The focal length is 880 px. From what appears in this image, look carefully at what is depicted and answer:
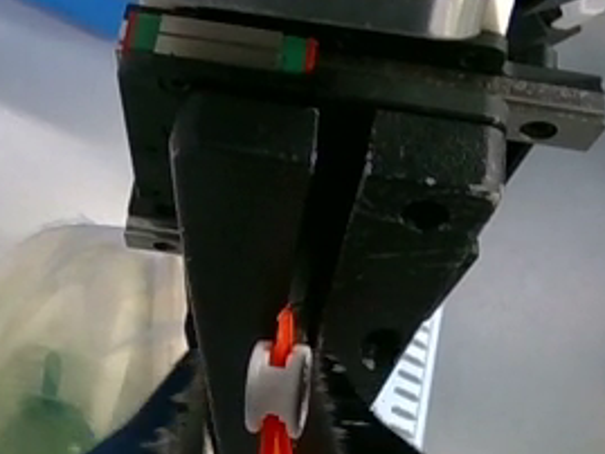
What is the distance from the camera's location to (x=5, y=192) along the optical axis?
1.359ft

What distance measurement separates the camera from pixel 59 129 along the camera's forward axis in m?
0.440

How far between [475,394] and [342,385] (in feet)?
1.452

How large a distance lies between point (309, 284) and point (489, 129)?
4.3cm

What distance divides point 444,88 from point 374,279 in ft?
0.111

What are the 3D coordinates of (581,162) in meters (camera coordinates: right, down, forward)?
(0.214, -0.049, 0.690)

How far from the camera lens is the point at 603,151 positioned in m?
0.711

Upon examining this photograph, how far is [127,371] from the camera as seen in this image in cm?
31.3

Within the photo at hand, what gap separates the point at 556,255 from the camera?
2.098 ft

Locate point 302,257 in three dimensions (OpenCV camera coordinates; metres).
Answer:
(0.000, 0.006, 0.156)

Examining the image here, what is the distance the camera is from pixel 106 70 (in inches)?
18.38

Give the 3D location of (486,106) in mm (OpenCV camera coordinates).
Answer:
(29, -19, 139)

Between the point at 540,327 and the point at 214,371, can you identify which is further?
the point at 540,327

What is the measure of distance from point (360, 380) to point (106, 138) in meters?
0.317

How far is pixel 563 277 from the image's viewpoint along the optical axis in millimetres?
637

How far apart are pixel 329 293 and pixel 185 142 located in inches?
1.54

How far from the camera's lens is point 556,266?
0.635m

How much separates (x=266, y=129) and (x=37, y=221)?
31.1cm

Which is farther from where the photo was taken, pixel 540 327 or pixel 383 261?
pixel 540 327

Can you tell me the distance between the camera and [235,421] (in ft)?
0.545
